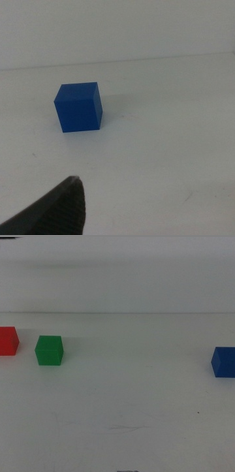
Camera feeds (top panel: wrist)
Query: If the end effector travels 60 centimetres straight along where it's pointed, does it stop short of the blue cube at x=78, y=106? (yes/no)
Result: no
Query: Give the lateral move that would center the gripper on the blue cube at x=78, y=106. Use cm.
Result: Maybe 11.2 centimetres to the left.
